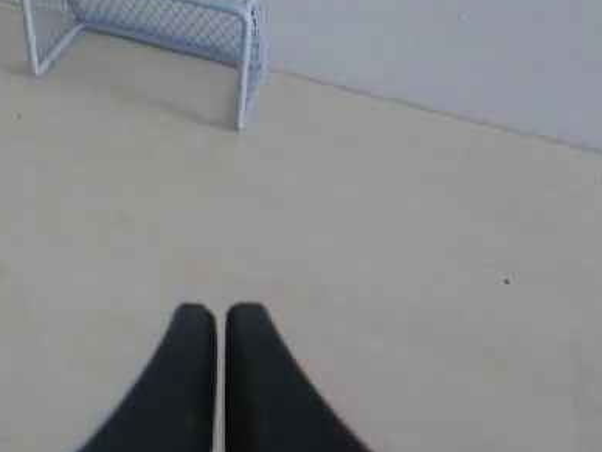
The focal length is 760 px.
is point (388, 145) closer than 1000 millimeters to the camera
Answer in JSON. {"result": true}
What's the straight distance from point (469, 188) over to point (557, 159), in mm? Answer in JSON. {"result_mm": 94}
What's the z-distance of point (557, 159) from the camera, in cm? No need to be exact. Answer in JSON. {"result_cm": 68}
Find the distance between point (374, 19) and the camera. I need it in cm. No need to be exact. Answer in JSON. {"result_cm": 64}
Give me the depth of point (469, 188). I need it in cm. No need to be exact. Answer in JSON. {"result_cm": 65}
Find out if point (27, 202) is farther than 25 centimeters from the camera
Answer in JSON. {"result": true}
